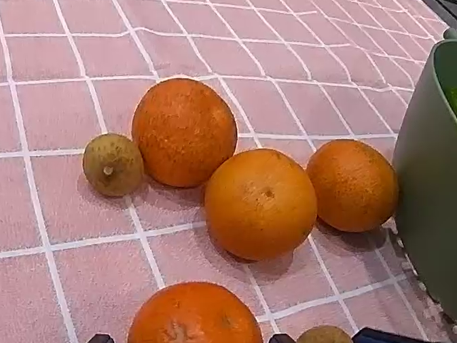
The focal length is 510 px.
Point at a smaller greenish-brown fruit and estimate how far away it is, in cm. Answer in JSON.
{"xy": [111, 157], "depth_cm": 19.5}
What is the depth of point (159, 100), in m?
0.202
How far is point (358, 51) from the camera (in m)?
0.370
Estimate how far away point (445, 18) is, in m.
1.861
